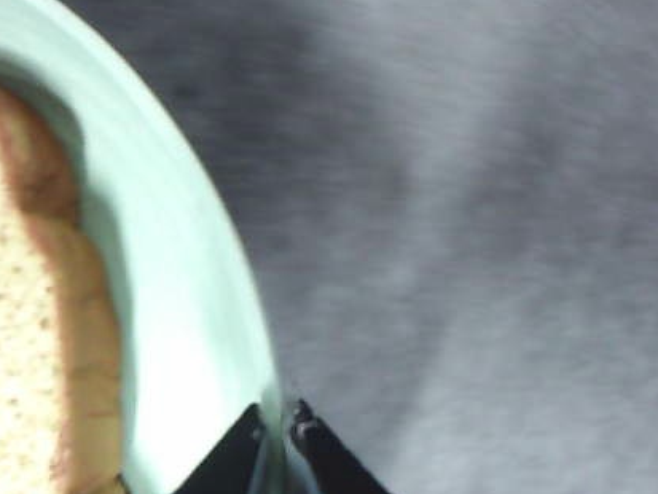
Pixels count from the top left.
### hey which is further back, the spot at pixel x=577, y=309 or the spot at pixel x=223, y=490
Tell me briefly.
I'd go with the spot at pixel x=577, y=309.

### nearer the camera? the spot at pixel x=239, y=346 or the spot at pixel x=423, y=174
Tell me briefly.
Should be the spot at pixel x=239, y=346.

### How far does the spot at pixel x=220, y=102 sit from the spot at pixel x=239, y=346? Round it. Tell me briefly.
My estimate is 7 cm.

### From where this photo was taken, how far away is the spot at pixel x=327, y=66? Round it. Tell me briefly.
Maybe 18 cm.

